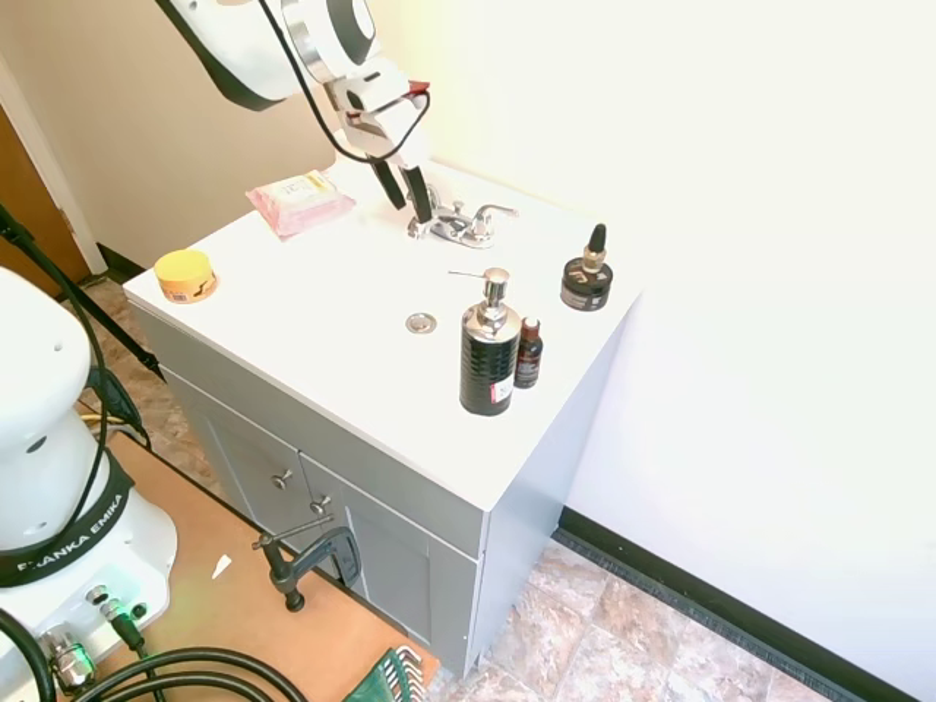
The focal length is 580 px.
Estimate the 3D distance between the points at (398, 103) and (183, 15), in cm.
23.8
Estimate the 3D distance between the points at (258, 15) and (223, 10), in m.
0.040
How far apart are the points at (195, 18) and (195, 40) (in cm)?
2.7
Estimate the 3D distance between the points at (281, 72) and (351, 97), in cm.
9.8
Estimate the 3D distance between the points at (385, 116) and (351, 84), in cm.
5.9
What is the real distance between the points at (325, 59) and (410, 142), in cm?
13.6
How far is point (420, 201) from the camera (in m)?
0.792
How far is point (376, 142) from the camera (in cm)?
76.0
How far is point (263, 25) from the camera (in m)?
0.589
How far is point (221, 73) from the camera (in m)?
0.609
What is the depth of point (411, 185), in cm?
77.1
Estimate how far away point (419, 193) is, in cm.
78.5
